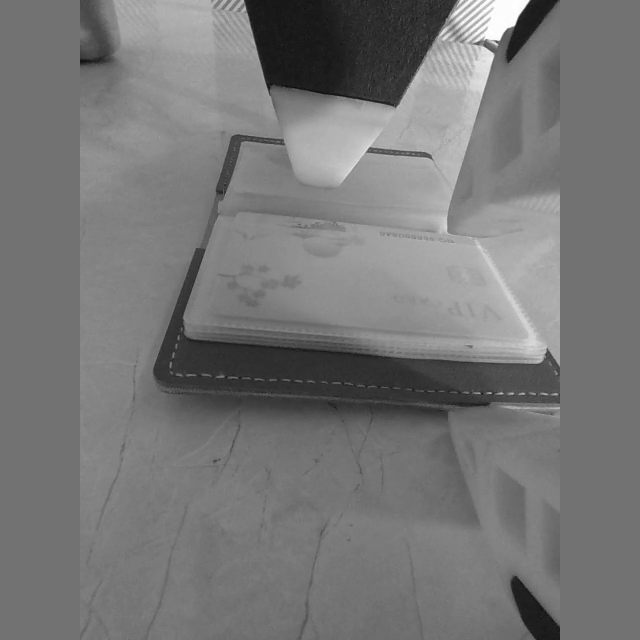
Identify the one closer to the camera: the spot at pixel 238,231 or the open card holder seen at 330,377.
open card holder seen at 330,377
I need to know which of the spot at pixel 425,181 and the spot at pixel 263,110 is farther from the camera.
spot at pixel 263,110
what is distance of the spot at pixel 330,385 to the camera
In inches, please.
3.6
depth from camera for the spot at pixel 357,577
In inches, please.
2.8
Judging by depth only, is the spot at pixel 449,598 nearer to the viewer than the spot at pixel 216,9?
yep
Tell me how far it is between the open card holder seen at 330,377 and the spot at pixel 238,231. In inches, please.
2.4
